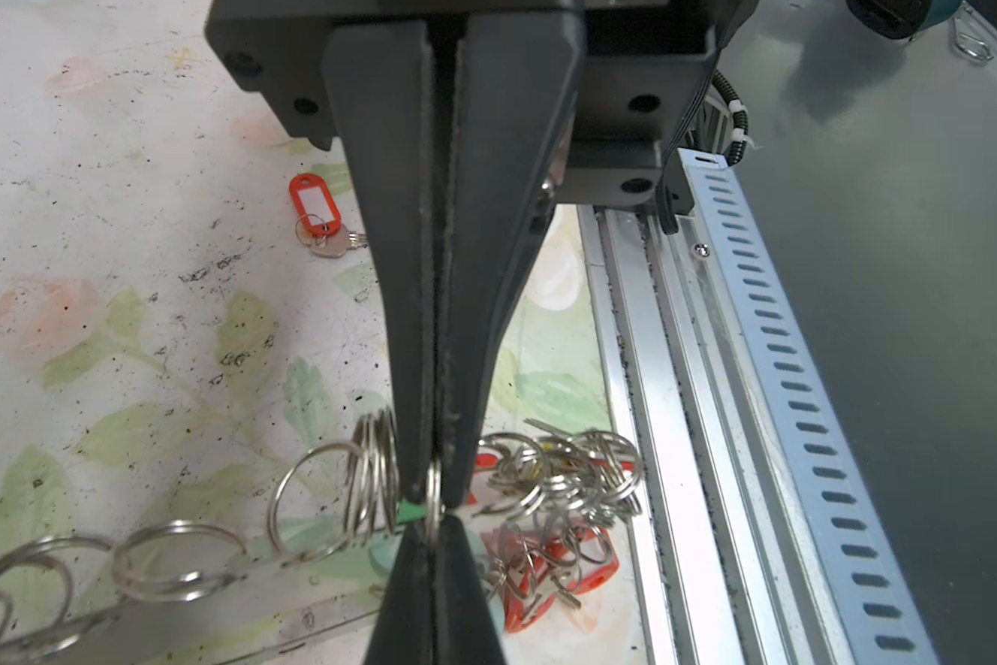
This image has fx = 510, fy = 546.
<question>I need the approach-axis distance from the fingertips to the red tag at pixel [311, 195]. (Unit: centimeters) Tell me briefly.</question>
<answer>Looks like 23.1 cm.</answer>
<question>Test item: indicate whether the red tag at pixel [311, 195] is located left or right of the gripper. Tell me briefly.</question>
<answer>From what I can see, left.</answer>
